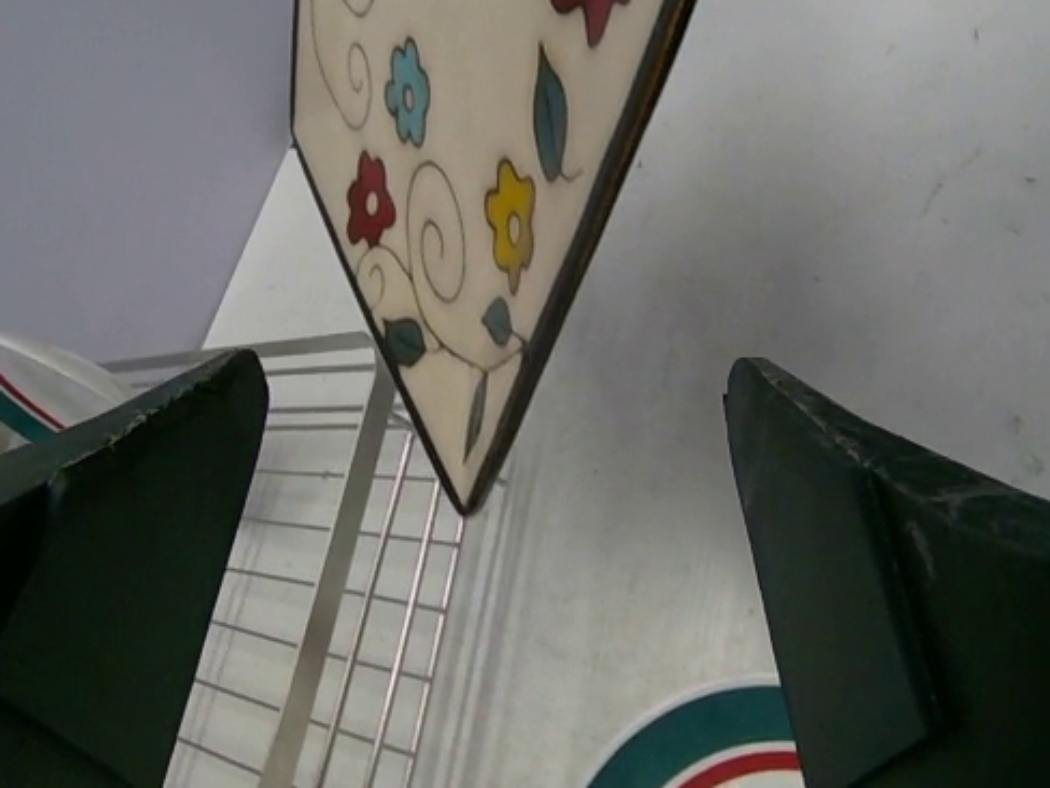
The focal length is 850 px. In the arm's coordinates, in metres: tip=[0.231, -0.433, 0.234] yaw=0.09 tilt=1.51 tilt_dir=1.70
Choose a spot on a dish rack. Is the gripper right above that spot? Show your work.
Dish rack: pixel (381, 674)
Spot straight below the gripper: (886, 621)
Gap right in the picture ~ -0.250 m
Gap up in the picture ~ 0.010 m, after correcting for the viewing angle (in raw pixels, the point is below the landing spot)
Picture right, in the arm's axes = (cos(yaw), sin(yaw)) = (cos(0.09), sin(0.09)) = (0.996, 0.090)
Picture up, in the arm's axes = (-sin(yaw), cos(yaw)) = (-0.090, 0.996)
Move = gap right * picture right + gap up * picture up = -0.250 * (0.996, 0.090) + 0.010 * (-0.090, 0.996) = (-0.250, -0.013) m
New position = tip + move = (0.231, -0.433) + (-0.250, -0.013) = (-0.019, -0.446) m
Length of the move = sqrt((-0.250)**2 + (-0.013)**2) = 0.250 m
Lined up (within 0.02 m)? 0.250 >= 0.02, so no
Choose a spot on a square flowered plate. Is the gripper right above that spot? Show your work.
Square flowered plate: pixel (491, 11)
Spot straight below the gripper: (886, 621)
Gap right in the picture ~ -0.006 m
Gap up in the picture ~ 0.110 m
Picture right, in the arm's axes = (cos(yaw), sin(yaw)) = (cos(0.09), sin(0.09)) = (0.996, 0.090)
Picture up, in the arm's axes = (-sin(yaw), cos(yaw)) = (-0.090, 0.996)
Move = gap right * picture right + gap up * picture up = -0.006 * (0.996, 0.090) + 0.110 * (-0.090, 0.996) = (-0.016, 0.109) m
New position = tip + move = (0.231, -0.433) + (-0.016, 0.109) = (0.215, -0.324) m
Length of the move = sqrt((-0.016)**2 + 0.109**2) = 0.110 m
Lined up (within 0.02 m)? 0.110 >= 0.02, so no
